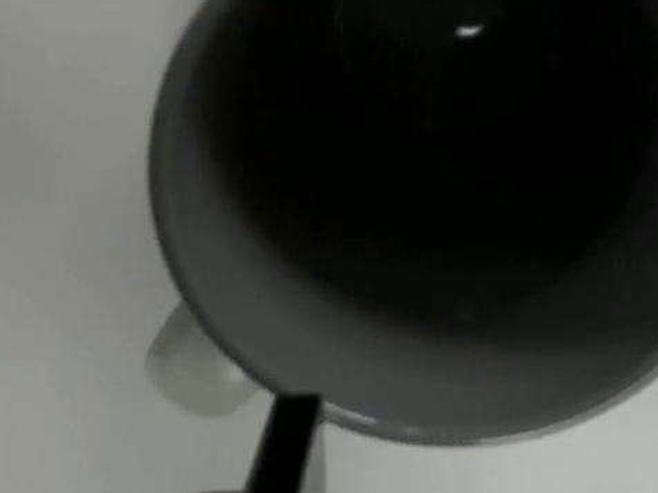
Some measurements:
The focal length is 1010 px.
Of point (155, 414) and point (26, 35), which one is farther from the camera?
point (155, 414)
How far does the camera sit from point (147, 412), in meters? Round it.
0.32 m
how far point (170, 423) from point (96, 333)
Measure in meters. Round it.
0.04 m
